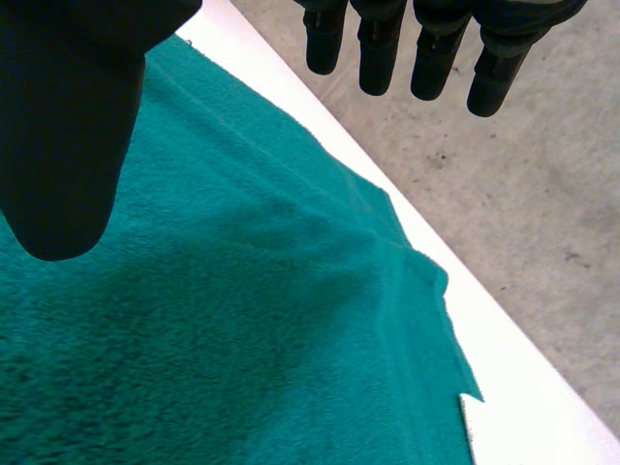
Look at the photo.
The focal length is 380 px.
- What depth does the camera see point column 574, row 416 at in centimeters?
- approx. 42.2 centimetres
- What distance is point column 580, row 190 from the camera at in centimeters?
- approx. 45.3 centimetres
- Guess how far point column 451, row 98 is from the lens. Answer in centimeters.
- approx. 52.0 centimetres
- Report the depth value at point column 569, row 372. Answer in centimeters.
- approx. 48.0 centimetres
- Tell me which of point column 589, row 213 and point column 526, row 418 sits nearer to the lens.
- point column 526, row 418
- In this picture, how far from the camera is point column 559, row 280 in centimeters?
- approx. 47.5 centimetres
